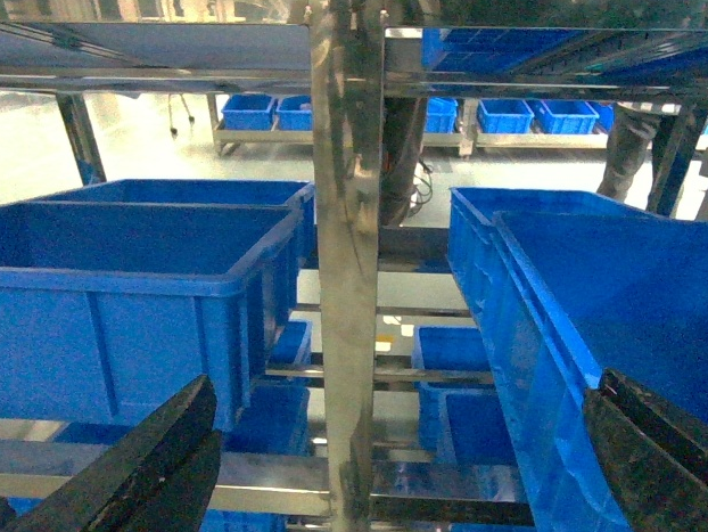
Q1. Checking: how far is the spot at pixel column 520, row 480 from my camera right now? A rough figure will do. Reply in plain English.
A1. The spot at pixel column 520, row 480 lies at roughly 0.42 m from the camera.

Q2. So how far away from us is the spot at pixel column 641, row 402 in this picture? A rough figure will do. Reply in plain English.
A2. The spot at pixel column 641, row 402 is at a depth of 0.08 m.

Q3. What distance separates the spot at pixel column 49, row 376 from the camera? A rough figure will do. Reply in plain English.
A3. Measured from the camera, the spot at pixel column 49, row 376 is 0.46 m away.

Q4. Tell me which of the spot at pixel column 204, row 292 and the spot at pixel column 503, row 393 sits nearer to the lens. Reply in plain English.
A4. Depth-wise, of the spot at pixel column 204, row 292 and the spot at pixel column 503, row 393, the nearer is the spot at pixel column 204, row 292.

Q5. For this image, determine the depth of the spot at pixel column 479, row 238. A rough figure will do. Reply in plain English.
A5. Along the camera's viewing axis, the spot at pixel column 479, row 238 is 0.66 m out.

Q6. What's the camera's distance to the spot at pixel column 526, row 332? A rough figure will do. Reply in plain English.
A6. The spot at pixel column 526, row 332 has a depth from the camera of 0.42 m.

